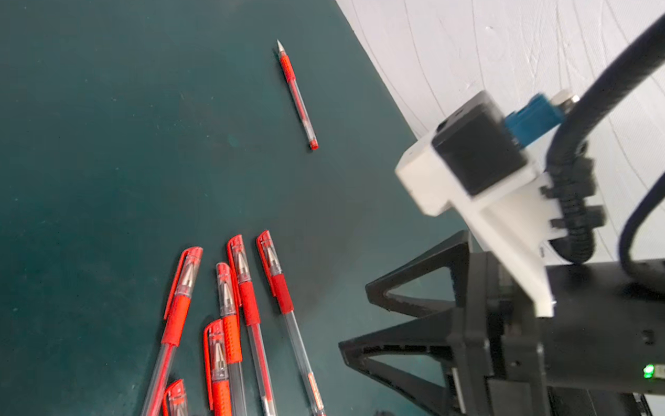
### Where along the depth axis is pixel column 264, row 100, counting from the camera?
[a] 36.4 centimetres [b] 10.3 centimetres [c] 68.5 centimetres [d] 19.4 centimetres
[a] 36.4 centimetres

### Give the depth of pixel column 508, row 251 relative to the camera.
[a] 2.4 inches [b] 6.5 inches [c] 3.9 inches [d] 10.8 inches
[b] 6.5 inches

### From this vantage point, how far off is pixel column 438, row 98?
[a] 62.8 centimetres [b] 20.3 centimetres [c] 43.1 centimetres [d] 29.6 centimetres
[a] 62.8 centimetres

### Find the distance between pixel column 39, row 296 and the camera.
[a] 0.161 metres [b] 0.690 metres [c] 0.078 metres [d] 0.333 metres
[a] 0.161 metres

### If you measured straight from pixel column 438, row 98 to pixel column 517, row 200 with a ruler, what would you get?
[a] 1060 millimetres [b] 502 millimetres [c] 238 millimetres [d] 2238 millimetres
[b] 502 millimetres

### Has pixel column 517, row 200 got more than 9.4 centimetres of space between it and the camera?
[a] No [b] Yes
[b] Yes

